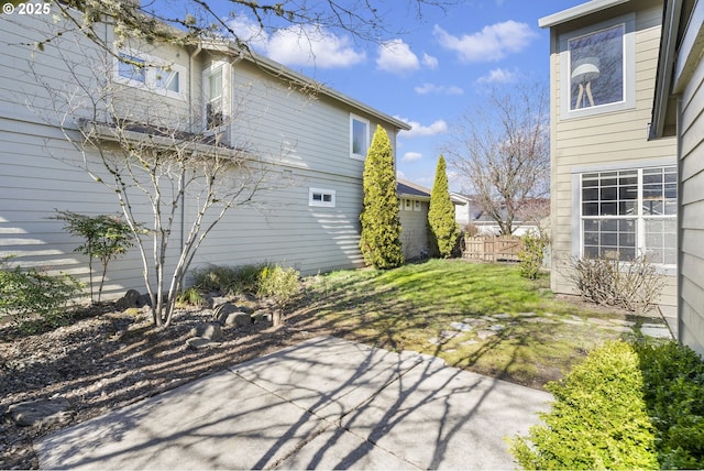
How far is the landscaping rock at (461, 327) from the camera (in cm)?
513.7
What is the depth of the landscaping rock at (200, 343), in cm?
432.8
